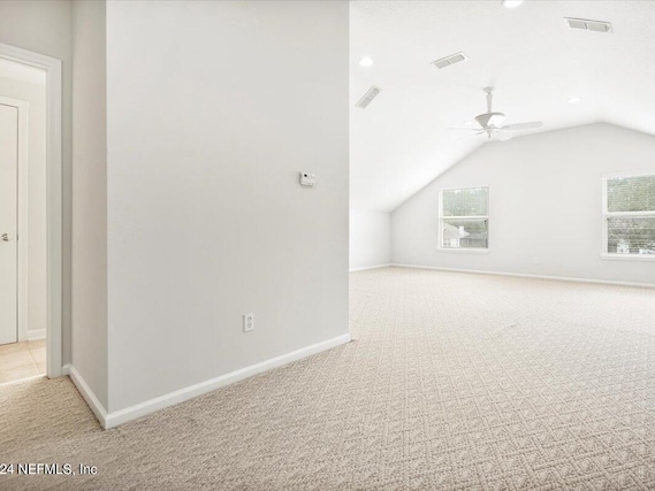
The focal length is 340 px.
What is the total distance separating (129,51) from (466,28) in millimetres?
2820

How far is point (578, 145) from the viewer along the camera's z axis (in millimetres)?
6064

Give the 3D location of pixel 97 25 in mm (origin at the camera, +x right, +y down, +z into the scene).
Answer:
(-1177, -1127, 1809)

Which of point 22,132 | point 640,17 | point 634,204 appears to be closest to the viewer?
point 640,17

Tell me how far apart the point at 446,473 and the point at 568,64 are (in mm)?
4302

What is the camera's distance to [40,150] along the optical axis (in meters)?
3.17

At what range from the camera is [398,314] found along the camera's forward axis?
12.7ft

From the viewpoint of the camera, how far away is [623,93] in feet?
13.6

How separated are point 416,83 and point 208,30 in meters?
3.04

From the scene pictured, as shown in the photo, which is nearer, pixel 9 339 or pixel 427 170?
pixel 9 339

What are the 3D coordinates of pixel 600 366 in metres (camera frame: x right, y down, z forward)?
(1.92, 0.85, 2.35)

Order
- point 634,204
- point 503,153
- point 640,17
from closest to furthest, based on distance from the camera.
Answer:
1. point 640,17
2. point 634,204
3. point 503,153

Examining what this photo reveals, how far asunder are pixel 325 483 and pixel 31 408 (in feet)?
5.65

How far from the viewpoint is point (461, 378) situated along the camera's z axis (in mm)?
2190

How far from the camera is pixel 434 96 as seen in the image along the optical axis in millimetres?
4683

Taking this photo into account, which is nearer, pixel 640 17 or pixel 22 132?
pixel 640 17

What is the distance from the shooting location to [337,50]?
277 centimetres

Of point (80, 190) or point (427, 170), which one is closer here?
point (80, 190)

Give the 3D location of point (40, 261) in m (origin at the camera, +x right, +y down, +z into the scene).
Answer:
(-2.59, 0.15, 3.22)

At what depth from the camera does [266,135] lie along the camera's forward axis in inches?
89.6

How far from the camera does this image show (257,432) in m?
1.63

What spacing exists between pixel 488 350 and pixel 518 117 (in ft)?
14.8

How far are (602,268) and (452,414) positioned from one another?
19.4 feet
